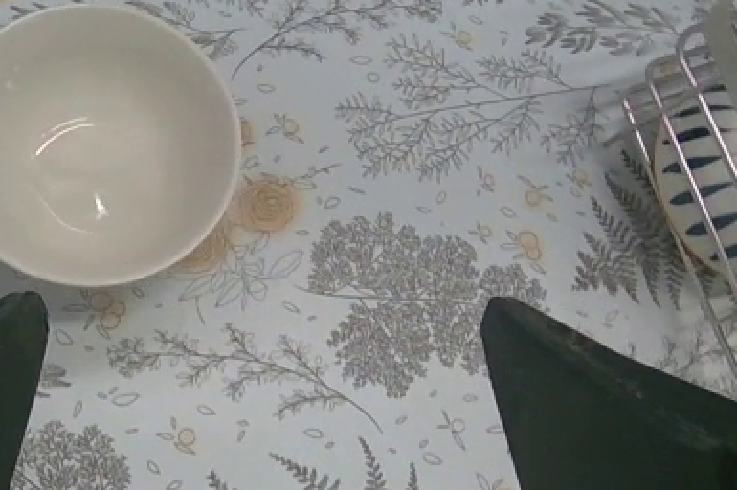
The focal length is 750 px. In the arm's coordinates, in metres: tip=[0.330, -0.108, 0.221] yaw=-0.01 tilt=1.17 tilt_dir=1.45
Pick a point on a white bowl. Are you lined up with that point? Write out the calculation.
White bowl: at (87, 134)
Spot straight below the gripper: (155, 384)
Gap right in the picture ≈ -0.038 m
Gap up in the picture ≈ 0.112 m
Picture right, in the arm's axes = (cos(yaw), sin(yaw)) = (cos(-0.01), sin(-0.01)) = (1.000, -0.010)
Picture up, in the arm's axes = (-sin(yaw), cos(yaw)) = (0.010, 1.000)
Move = gap right · picture right + gap up · picture up = -0.038 · (1.000, -0.010) + 0.112 · (0.010, 1.000) = (-0.037, 0.112) m
Target = tip + move = (0.330, -0.108) + (-0.037, 0.112) = (0.293, 0.004) m
Length of the move = √((-0.037)² + 0.112²) = 0.118 m
Lined up (within 0.02 m)? 0.118 ≥ 0.02, so no
